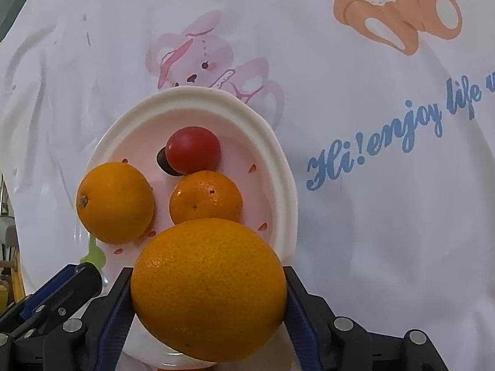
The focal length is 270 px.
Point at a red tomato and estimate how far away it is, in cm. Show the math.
Position in the image: (194, 150)
Opposite edges: (165, 154), (220, 145)
Apparent size = sqrt((220 - 165)^2 + (154 - 145)^2) = 56 px
Real size: about 3.4 cm
Depth = focal length * real size / apparent size = 270 * 3.4 / 56 = 16.4 cm
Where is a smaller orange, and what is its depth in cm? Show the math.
Position in the image: (203, 193)
Opposite edges: (170, 198), (241, 195)
Apparent size = sqrt((241 - 170)^2 + (198 - 195)^2) = 71 px
Real size: about 4.2 cm
Depth = focal length * real size / apparent size = 270 * 4.2 / 71 = 16.0 cm
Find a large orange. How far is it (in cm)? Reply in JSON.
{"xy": [208, 284], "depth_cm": 8.6}
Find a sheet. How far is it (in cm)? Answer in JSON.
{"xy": [398, 49], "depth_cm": 10.9}
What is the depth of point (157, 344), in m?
0.17
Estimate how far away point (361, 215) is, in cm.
12.2
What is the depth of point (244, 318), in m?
0.09
